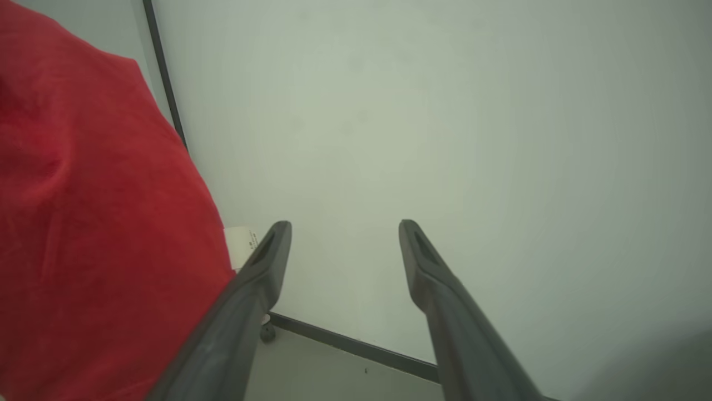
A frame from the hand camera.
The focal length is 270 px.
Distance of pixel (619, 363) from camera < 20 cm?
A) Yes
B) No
B
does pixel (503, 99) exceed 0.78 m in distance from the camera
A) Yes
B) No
B
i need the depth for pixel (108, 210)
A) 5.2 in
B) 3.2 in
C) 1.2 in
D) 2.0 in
A
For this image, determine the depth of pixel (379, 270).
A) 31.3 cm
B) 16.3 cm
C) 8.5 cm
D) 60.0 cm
D
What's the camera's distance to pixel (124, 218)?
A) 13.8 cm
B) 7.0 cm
A
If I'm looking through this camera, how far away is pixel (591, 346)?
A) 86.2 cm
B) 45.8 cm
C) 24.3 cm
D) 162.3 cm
B
